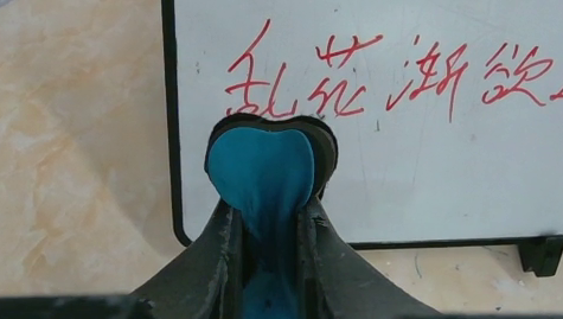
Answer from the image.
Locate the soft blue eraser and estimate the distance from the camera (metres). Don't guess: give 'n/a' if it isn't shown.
(262,168), 0.13 m
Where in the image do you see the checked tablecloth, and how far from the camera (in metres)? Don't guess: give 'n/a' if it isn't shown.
n/a
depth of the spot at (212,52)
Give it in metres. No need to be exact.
0.24 m.
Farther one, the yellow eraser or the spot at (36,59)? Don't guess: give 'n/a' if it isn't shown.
n/a
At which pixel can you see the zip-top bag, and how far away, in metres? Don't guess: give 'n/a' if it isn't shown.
n/a
